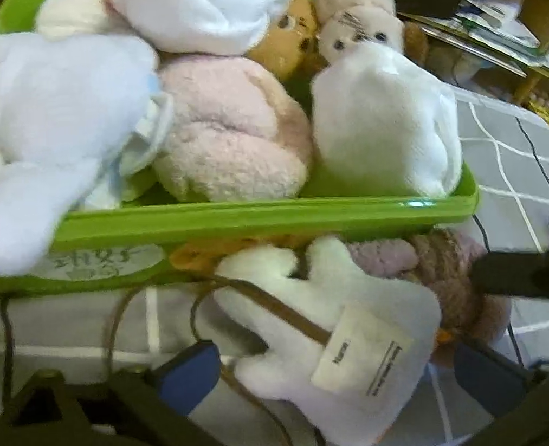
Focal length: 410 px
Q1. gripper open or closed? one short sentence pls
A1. The gripper is open.

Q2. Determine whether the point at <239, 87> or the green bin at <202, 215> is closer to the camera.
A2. The green bin at <202, 215>

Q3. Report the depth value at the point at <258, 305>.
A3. About 15.3 cm

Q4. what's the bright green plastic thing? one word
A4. Bin

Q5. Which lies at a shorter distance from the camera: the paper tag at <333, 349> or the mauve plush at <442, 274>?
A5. The paper tag

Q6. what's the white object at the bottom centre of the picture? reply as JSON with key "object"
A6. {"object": "plush toy"}

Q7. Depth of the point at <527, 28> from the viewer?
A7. About 80.8 cm

